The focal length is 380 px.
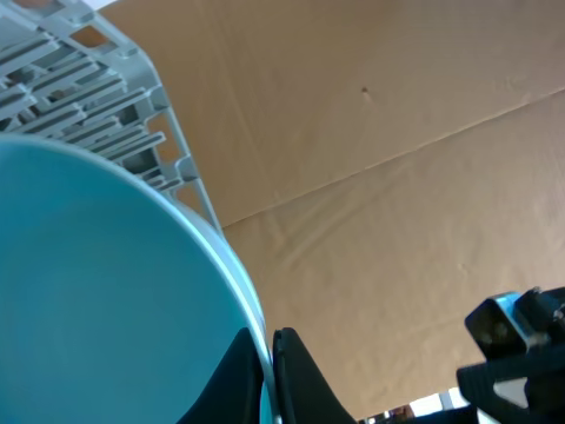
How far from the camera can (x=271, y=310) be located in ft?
2.161

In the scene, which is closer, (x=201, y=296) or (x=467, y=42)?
(x=201, y=296)

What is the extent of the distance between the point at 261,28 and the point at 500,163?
1.440 ft

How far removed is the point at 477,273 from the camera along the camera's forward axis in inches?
24.83

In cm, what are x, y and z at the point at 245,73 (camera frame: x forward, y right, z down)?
(62.9, -6.2, -22.8)

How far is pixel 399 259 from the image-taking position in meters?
0.637

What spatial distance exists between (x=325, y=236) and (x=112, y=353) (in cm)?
53.2

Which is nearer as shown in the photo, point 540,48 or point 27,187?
point 27,187

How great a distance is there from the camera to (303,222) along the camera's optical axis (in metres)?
0.643

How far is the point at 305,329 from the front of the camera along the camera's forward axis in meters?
0.658

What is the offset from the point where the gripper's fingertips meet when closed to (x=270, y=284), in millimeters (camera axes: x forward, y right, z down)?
(560, -17, 90)

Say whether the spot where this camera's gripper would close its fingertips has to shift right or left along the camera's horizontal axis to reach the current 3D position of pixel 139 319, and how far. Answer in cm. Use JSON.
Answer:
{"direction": "left", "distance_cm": 4.2}

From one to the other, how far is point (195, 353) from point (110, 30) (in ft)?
1.114

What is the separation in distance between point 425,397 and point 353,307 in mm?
197

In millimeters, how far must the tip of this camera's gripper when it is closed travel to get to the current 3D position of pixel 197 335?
32

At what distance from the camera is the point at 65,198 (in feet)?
0.370

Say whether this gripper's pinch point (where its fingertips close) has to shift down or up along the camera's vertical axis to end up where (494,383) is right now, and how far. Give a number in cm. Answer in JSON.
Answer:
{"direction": "down", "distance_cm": 4.9}

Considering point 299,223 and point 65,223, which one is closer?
point 65,223

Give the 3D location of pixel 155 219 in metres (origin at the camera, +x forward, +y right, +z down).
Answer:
(0.111, -0.037, 0.002)

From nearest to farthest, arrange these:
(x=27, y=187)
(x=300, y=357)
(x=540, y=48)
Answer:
(x=300, y=357) → (x=27, y=187) → (x=540, y=48)

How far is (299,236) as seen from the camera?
645 mm

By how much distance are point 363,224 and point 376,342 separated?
202mm

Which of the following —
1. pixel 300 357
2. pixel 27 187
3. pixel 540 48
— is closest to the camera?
pixel 300 357

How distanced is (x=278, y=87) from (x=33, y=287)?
0.558 metres

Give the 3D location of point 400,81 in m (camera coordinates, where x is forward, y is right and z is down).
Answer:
(0.613, 0.187, -0.207)

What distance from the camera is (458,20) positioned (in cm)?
60.0

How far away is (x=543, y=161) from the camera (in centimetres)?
60.9
